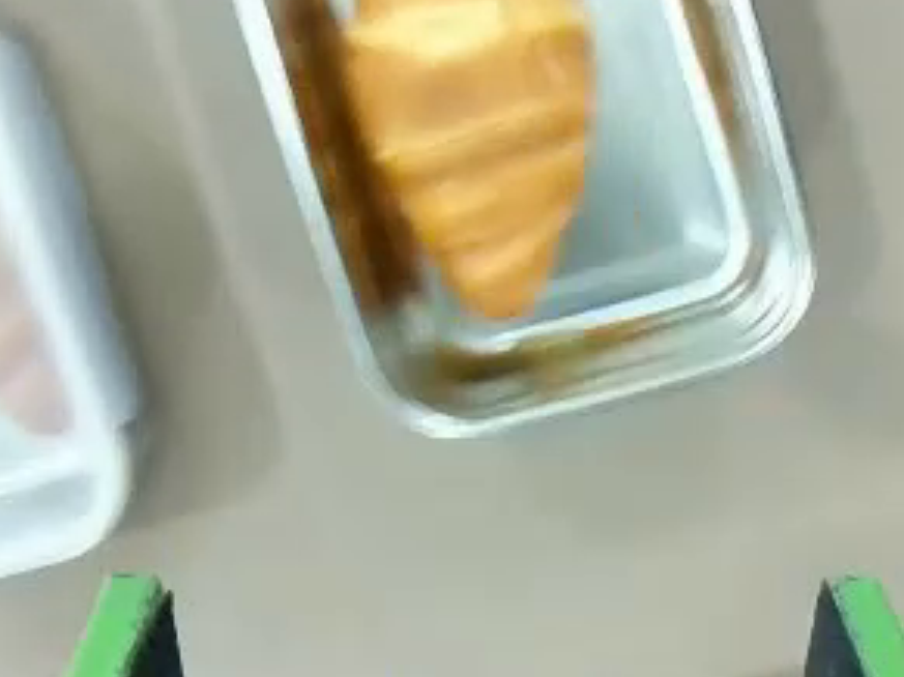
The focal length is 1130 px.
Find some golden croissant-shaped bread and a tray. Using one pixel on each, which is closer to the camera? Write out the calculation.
Golden croissant-shaped bread: pixel (467, 35), depth ≈ 29.4 cm
Tray: pixel (688, 268), depth ≈ 34.6 cm
Compare the depths: 29.4 < 34.6
Closer: golden croissant-shaped bread
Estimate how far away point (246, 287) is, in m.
0.365
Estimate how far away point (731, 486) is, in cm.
36.1
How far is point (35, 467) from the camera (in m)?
0.381
